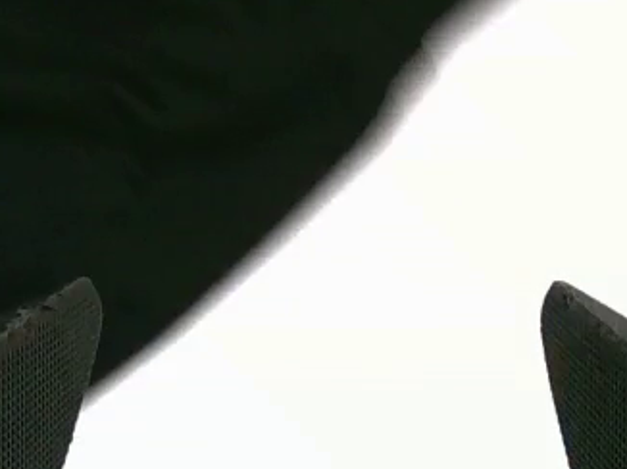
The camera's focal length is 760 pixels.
Prompt: Report the depth value at the clothing. In metres, please. Reply in plain English.
Response: 0.300 m.

Prompt: What lateral offset separates the clothing from the gripper's fingertips? In metres, please. Reply in plain English.
Response: Roughly 0.107 m to the left for the clothing.

